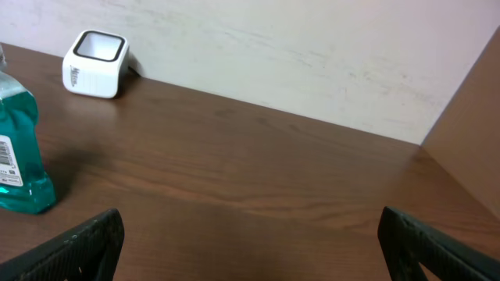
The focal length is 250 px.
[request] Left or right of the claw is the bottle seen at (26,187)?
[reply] Left.
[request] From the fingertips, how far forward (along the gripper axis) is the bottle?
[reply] Around 11.2 cm.
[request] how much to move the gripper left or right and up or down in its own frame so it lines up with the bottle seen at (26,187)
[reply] Left: 19.7 cm, then down: 6.1 cm.
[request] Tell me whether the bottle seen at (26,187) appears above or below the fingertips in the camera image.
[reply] Above.
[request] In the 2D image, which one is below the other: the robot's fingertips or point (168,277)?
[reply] Point (168,277).
